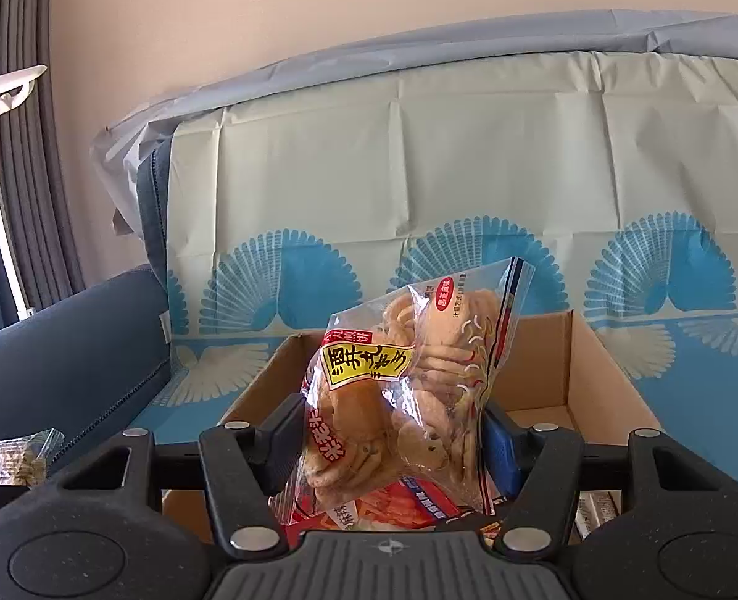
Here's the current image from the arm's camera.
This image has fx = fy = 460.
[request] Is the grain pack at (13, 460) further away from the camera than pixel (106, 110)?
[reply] no
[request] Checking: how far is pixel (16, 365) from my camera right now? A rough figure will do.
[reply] 42 centimetres
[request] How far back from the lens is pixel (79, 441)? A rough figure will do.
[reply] 48 centimetres
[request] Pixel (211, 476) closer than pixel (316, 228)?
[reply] yes
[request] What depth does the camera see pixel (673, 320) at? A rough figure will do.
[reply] 59 centimetres
